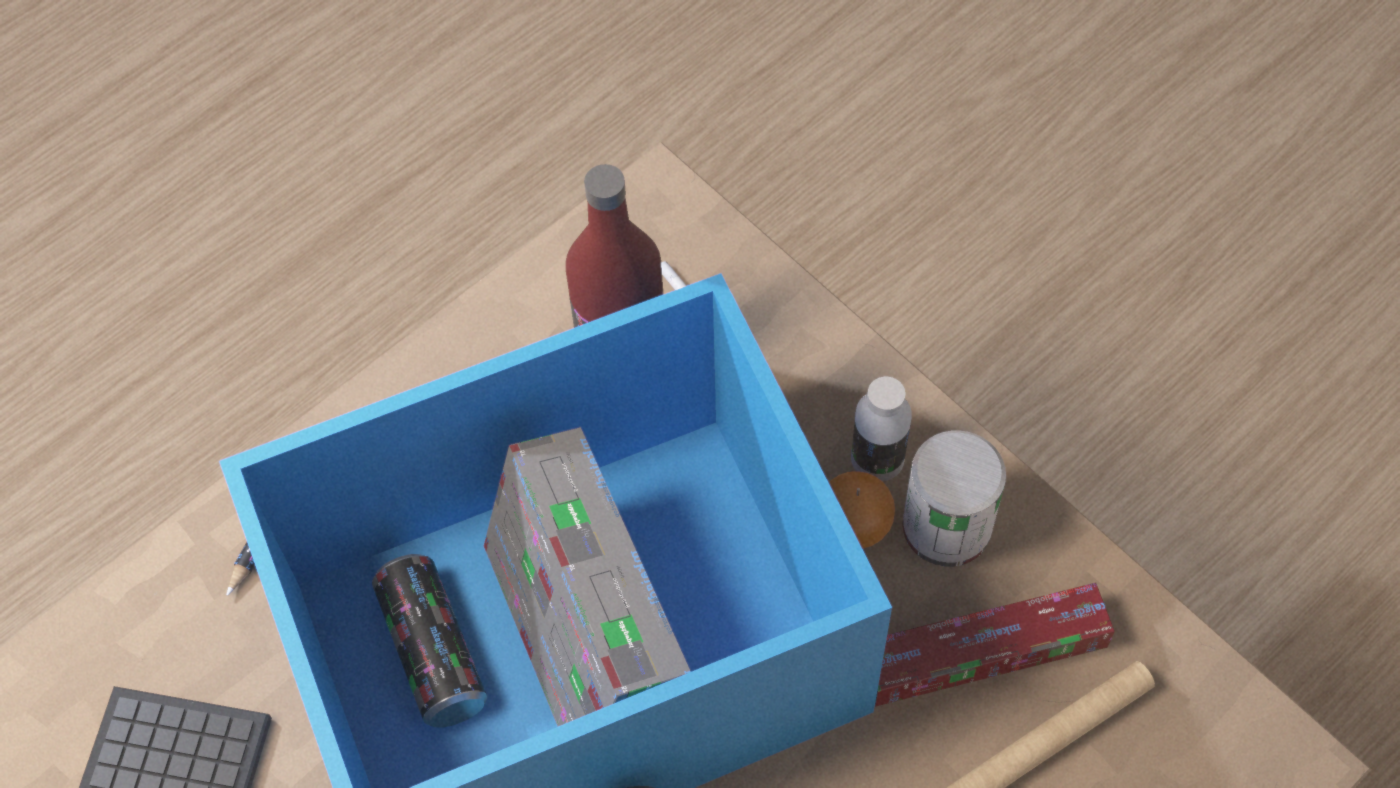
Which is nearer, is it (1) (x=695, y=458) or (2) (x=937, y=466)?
(2) (x=937, y=466)

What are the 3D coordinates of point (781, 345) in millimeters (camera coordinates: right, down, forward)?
(72, -43, 1739)

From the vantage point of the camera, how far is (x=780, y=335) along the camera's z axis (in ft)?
5.720

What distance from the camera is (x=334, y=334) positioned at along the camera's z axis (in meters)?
2.832

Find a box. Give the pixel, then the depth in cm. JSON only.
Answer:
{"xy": [576, 580], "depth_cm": 145.4}

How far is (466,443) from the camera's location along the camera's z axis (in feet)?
5.090

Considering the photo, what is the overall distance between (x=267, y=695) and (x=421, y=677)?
141 millimetres

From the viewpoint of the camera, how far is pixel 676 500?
5.465 ft

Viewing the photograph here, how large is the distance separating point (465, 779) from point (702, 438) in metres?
0.453

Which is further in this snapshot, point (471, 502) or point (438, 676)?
point (471, 502)

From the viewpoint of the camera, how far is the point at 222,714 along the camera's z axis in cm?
157.2

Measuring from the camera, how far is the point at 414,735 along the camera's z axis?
1.572 metres

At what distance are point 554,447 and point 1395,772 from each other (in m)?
1.462

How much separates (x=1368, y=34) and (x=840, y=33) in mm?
812

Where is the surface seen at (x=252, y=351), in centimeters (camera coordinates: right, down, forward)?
(-63.7, -6.1, 282.1)

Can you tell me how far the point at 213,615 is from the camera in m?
1.627

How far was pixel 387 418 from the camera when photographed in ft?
4.824

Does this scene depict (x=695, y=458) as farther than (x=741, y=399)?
Yes
